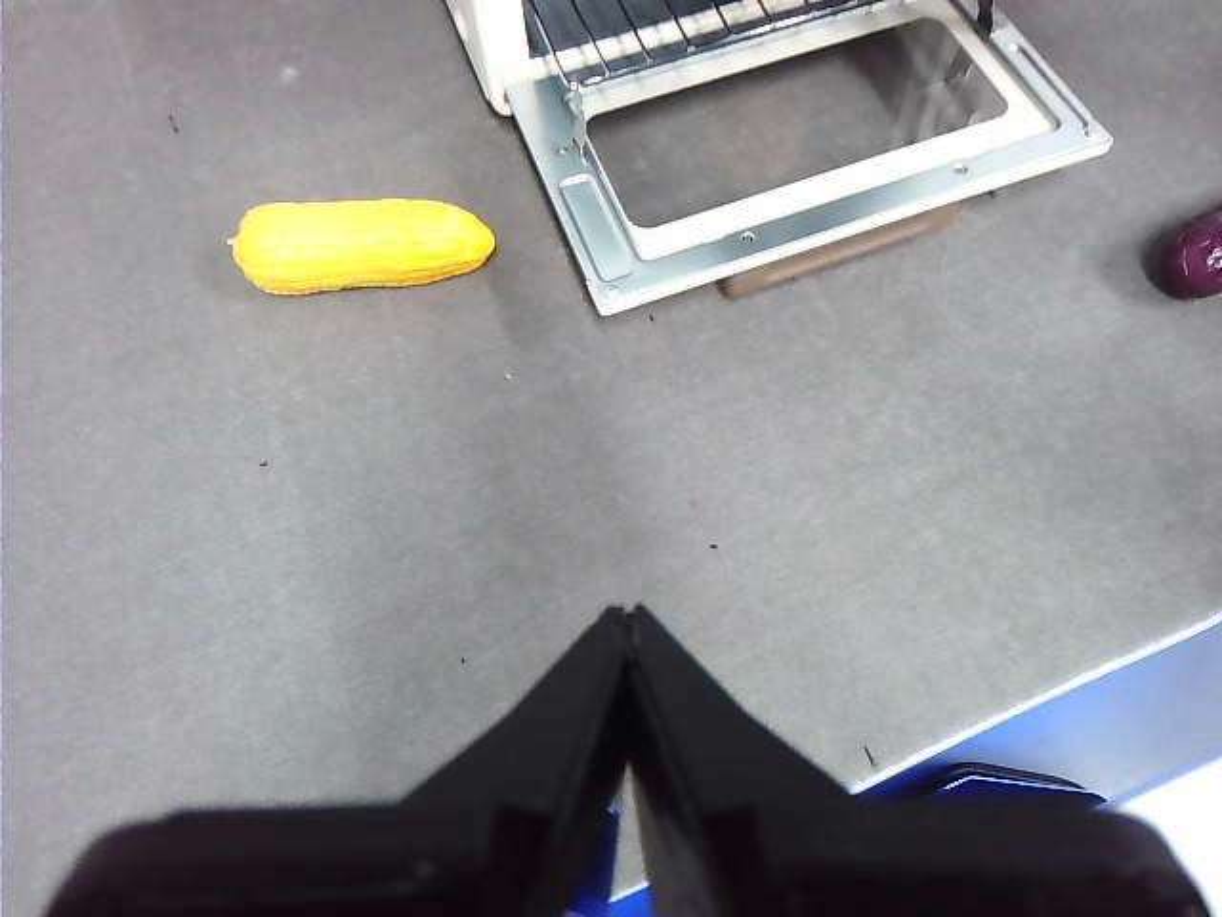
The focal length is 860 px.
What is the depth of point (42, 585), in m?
0.42
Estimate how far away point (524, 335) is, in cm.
47.6
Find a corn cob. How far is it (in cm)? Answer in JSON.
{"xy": [359, 245], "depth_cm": 45.8}
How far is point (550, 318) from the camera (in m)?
0.48
